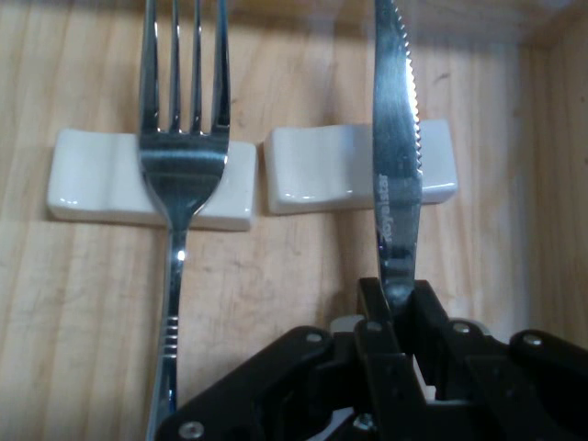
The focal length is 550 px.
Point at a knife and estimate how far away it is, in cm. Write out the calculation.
Pixel: (397, 147)
Edges: (373, 158), (418, 157)
Size in pixels = √((418 - 373)² + (158 - 157)²) = 45 px
True size ≈ 1.4 cm
Distance from the camera = focal length · true size / size in pixels = 550 · 1.4 / 45 = 17.1 cm
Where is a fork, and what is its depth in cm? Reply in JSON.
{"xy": [182, 164], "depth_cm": 20.2}
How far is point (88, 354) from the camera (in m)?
0.202
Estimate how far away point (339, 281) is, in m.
0.220
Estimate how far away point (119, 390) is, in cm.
20.1
